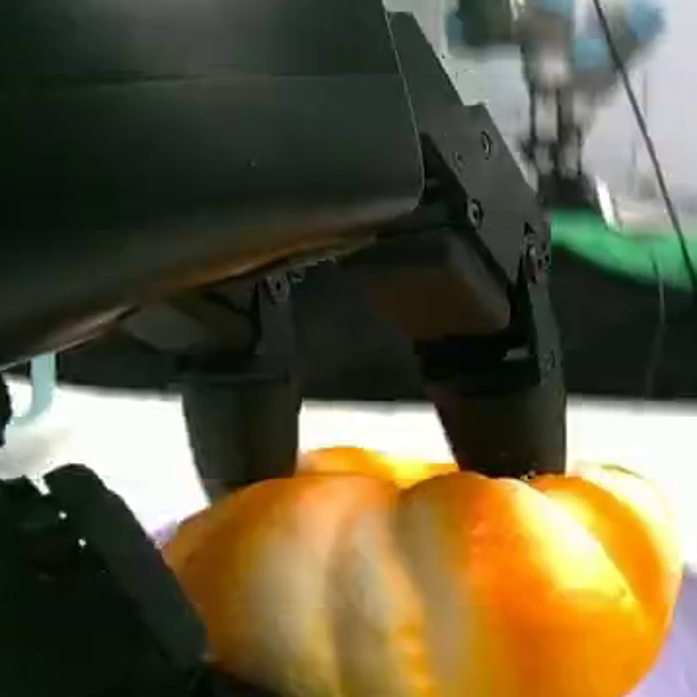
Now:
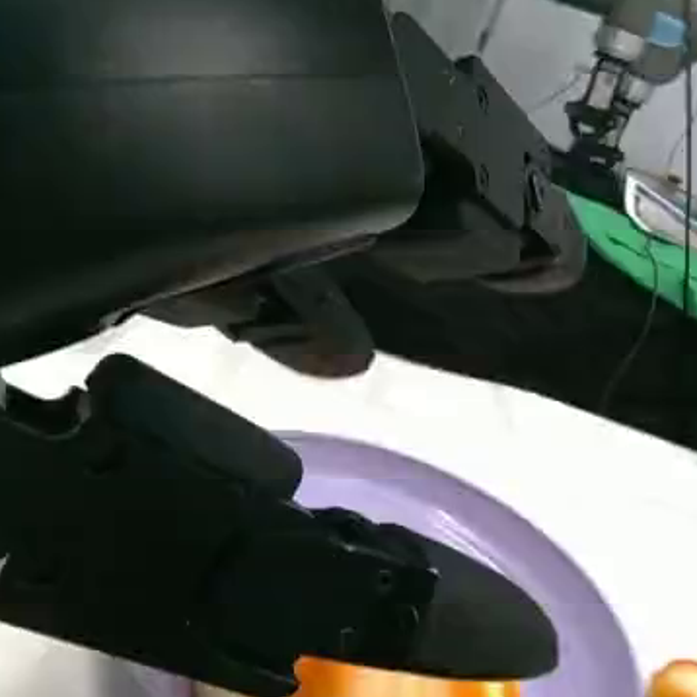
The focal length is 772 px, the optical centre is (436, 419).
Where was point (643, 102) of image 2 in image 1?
[590, 126]
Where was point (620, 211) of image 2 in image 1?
[600, 221]
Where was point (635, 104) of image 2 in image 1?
[582, 130]
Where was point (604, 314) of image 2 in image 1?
[616, 318]
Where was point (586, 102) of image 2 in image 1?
[534, 135]
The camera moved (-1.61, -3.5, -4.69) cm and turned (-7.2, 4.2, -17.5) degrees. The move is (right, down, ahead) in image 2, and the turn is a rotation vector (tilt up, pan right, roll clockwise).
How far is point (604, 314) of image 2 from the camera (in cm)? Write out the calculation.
Match in image 1: (616, 318)
Lens distortion: small
Corrected for the turn = (616, 318) rotated by (7.2, -4.2, 17.5) degrees = (598, 272)
Parallax in y = 272 - 314 = -42 px
Pixels from centre = 272 - 419 = -147 px
Depth = (focal length * move down - pixels from centre * move ahead) / parallax = (772 * (-3.5) - (-147) * (-4.69)) / (-42) = (-2702 - 689.43) / (-42) = -3391.43 / (-42) = 80.7 cm
